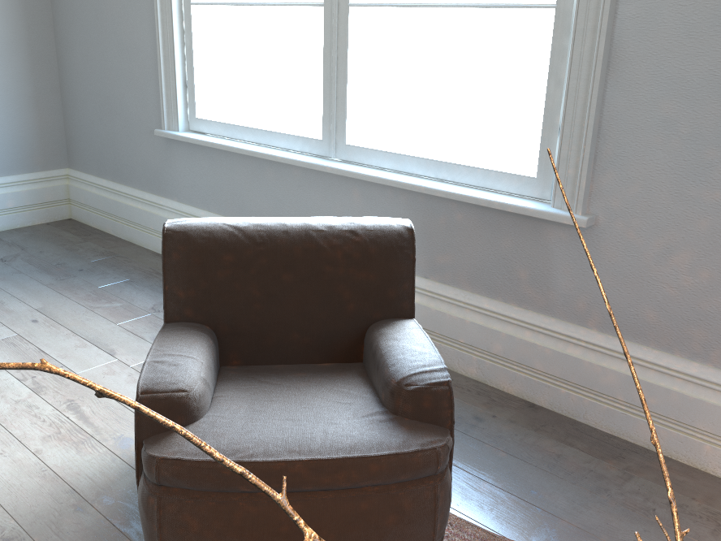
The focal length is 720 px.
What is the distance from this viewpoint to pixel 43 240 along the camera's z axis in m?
4.65

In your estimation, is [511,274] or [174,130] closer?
[511,274]

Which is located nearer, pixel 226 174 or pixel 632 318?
pixel 632 318

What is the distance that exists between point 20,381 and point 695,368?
99.2 inches

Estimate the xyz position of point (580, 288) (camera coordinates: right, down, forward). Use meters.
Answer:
(0.80, 0.07, 2.64)

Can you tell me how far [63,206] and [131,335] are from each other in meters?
2.22

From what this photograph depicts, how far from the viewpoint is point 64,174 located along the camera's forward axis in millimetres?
5064

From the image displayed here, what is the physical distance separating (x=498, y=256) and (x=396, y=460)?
1335 mm

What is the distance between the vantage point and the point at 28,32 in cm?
468

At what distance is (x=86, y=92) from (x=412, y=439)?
385 centimetres

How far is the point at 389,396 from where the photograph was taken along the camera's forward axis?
73.3 inches

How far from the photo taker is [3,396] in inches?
108

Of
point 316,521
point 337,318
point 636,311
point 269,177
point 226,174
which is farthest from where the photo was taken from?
point 226,174

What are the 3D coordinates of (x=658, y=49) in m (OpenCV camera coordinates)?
(0.93, -0.69, 2.27)

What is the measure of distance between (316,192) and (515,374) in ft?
4.22

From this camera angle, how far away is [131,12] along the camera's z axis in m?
4.15

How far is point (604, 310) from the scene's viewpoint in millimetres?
2591

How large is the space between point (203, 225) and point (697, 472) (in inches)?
71.7

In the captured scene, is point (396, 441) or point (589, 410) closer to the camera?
point (396, 441)

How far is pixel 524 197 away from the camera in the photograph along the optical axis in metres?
2.75

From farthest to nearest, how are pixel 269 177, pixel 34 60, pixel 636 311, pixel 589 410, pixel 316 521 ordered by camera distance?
pixel 34 60
pixel 269 177
pixel 589 410
pixel 636 311
pixel 316 521

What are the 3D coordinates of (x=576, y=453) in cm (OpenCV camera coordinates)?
(75, 64, 251)

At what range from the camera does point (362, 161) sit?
10.7 ft
